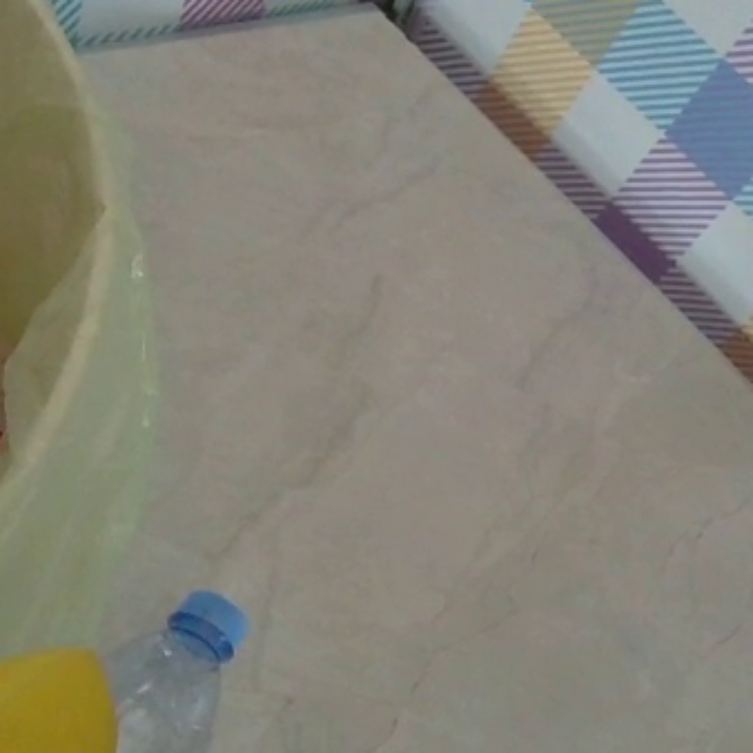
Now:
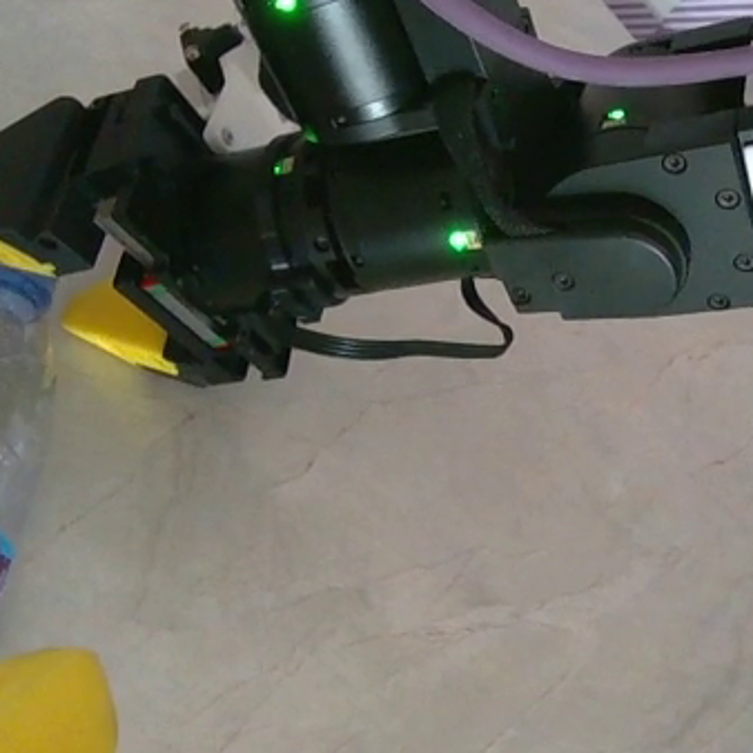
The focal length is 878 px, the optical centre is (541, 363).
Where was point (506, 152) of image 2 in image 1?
moved
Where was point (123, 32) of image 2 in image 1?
[167, 324]
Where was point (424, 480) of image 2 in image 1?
[489, 717]
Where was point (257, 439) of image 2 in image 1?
[347, 711]
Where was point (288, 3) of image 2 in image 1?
moved
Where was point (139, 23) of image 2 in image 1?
[178, 311]
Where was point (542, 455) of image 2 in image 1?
[581, 668]
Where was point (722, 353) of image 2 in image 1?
[712, 529]
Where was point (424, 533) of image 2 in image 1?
out of view
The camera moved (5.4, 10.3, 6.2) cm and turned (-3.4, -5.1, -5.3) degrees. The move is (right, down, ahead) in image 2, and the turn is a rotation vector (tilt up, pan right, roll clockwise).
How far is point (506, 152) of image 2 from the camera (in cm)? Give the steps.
Same point in image 1: it moved, so can't triangulate
Depth by eye ≈ 24.4 cm
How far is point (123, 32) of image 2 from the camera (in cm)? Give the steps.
Same point in image 1: (167, 324)
Lens distortion: small
Corrected for the turn = (167, 324) rotated by (3.4, 5.1, 5.3) degrees = (262, 244)
Disparity in y = 244 - 32 = 212 px
Pixels from centre = 244 - 363 = -119 px
Depth = (focal length * move down - pixels from centre * move ahead) / disparity = (878 * 10.3 - (-119) * 6.2) / 212 = (9043.4 - (-737.8)) / 212 = 9781.2 / 212 = 46.1 cm
